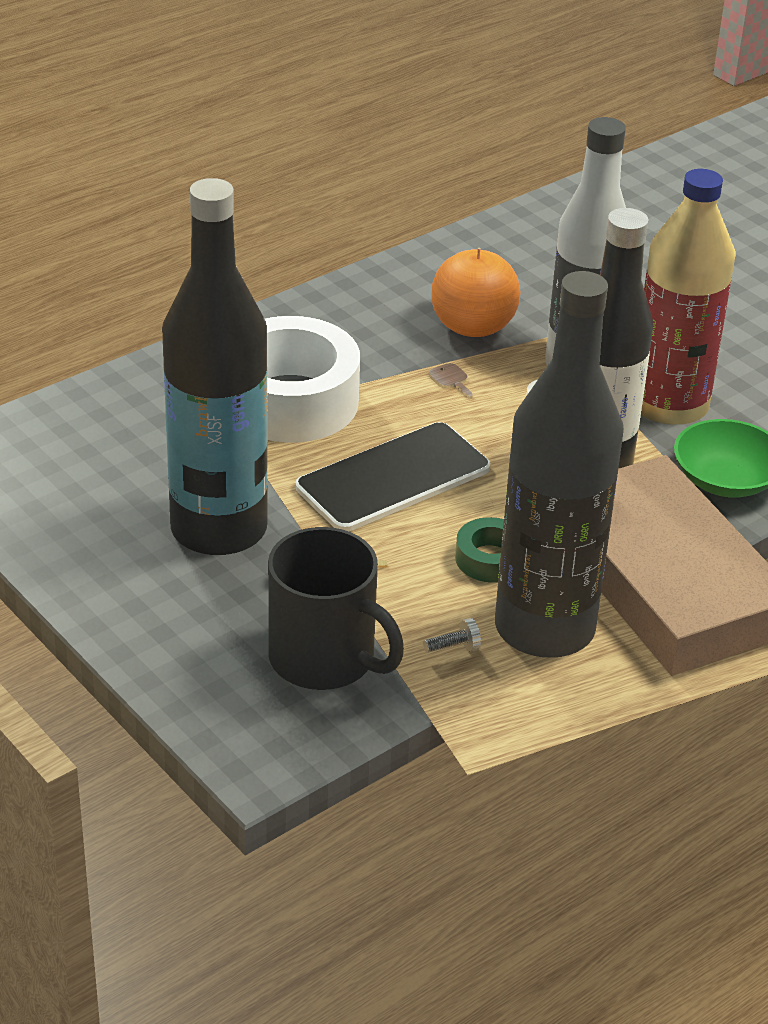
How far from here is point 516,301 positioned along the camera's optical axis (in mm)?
1779

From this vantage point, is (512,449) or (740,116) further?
(740,116)

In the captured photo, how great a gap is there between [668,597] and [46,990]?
521 mm

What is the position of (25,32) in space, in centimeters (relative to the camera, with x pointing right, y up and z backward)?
(-66.2, 88.5, -375.7)

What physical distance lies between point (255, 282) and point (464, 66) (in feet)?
2.660

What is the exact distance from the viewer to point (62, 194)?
3.322 meters

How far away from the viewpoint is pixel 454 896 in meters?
2.223

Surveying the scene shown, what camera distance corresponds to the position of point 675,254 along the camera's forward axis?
63.82 inches

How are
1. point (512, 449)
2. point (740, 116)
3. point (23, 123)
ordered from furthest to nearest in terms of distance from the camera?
point (23, 123) > point (740, 116) > point (512, 449)

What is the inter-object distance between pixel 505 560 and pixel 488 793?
0.925m

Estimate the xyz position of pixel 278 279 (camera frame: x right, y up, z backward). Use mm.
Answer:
(-163, 360, -3151)

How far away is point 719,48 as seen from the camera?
3677 millimetres

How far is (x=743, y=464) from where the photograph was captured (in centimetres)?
167.0

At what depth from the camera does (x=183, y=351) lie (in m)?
1.452

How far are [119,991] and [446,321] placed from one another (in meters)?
0.811

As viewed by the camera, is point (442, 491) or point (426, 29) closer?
point (442, 491)

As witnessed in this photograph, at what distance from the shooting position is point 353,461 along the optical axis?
5.407 feet
